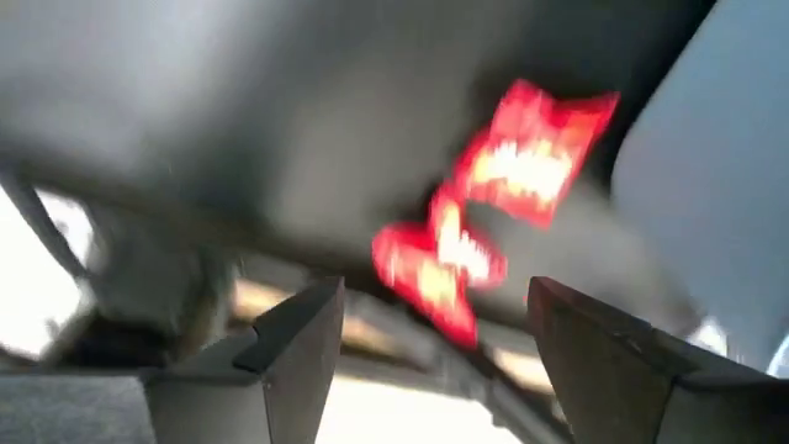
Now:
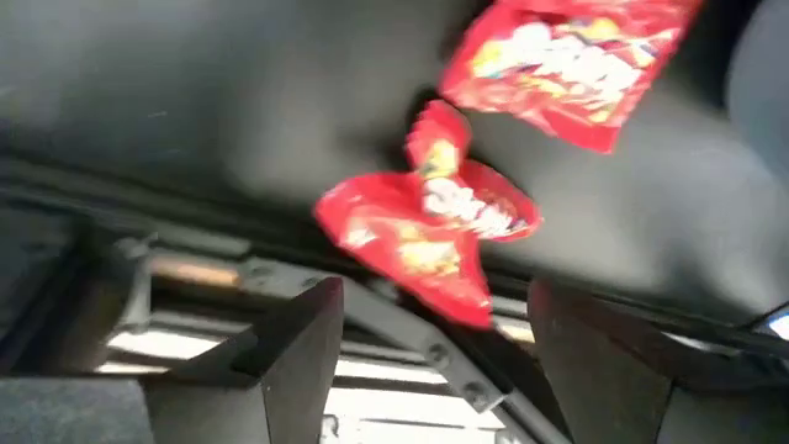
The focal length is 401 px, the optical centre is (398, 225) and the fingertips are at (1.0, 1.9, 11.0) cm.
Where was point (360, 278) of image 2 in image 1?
[389, 301]
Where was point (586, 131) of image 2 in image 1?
[533, 216]
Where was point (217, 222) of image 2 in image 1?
[298, 256]
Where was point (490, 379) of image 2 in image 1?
[477, 369]
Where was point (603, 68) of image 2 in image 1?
[542, 176]
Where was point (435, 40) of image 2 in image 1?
[447, 145]
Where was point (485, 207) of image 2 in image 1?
[476, 254]
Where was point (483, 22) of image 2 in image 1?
[479, 143]
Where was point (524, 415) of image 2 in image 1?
[510, 408]
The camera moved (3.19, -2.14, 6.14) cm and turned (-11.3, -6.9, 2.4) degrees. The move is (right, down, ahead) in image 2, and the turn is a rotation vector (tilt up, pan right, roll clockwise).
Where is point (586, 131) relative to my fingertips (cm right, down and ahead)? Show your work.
Match in image 1: (533, 216)
Lens distortion: small
Without the rotation = (533, 216) rotated by (11.3, 6.9, -2.4) degrees = (592, 126)
Shift in x = 592 - 586 = 6 px, too small to triangulate
Depth ~ 12.6 cm
Right of the camera = (x - centre x) * depth / focal length = (586 - 398) * 12.6 / 401 = 5.9 cm
Down from the camera = (y - centre y) * depth / focal length = (131 - 225) * 12.6 / 401 = -3.0 cm
Offset = (right, down, depth) - fingertips = (5.9, -3.0, 12.6) - (1.0, 1.9, 11.0) = (4.9, -4.9, 1.6) cm
If I closed now, would that point be between the fingertips? no
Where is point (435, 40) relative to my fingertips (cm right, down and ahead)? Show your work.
Match in image 1: (447, 145)
Lens distortion: small
Without the rotation = (447, 145) rotated by (11.3, 6.9, -2.4) degrees = (496, 52)
Shift in x = 496 - 435 = 61 px
Pixels from centre = 496 - 398 = 98 px
Depth = (focal length * move right - pixels from centre * move ahead) / shift = (401 * 3.19 - 98 * 6.14) / 61 = (1279.19 - 601.72) / 61 = 677.47 / 61 = 11.1 cm
Right of the camera = (x - centre x) * depth / focal length = (435 - 398) * 11.1 / 401 = 1.0 cm
Down from the camera = (y - centre y) * depth / focal length = (40 - 225) * 11.1 / 401 = -5.1 cm
Offset = (right, down, depth) - fingertips = (1.0, -5.1, 11.1) - (1.0, 1.9, 11.0) = (0.0, -7.0, 0.1) cm
If I closed now, would that point be between the fingertips? no
